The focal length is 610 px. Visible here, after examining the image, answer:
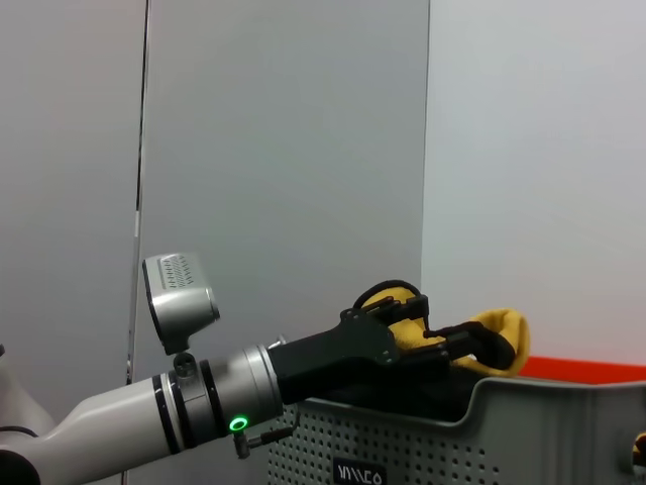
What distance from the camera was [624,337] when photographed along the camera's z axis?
0.630 m

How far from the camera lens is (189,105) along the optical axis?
761mm

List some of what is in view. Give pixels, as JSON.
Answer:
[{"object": "towel", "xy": [501, 333]}]

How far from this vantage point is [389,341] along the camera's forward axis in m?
0.464

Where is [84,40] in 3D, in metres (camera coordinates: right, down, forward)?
(-0.283, -0.235, 0.710)

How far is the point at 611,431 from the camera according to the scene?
0.434 meters

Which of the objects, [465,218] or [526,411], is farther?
[465,218]

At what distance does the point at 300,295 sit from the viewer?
2.687ft

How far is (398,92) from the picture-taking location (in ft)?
2.969

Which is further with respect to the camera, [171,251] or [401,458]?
[171,251]

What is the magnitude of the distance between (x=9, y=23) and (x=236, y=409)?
1.716 feet

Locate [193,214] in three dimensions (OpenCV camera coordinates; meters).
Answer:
(-0.170, -0.038, 0.760)

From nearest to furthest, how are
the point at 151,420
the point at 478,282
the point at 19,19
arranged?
the point at 151,420
the point at 19,19
the point at 478,282

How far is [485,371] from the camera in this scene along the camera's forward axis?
1.716ft

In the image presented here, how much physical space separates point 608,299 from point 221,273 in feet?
1.469

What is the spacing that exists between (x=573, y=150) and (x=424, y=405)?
38.9 cm

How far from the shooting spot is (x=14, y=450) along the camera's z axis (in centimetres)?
38.0

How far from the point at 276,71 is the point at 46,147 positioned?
0.300m
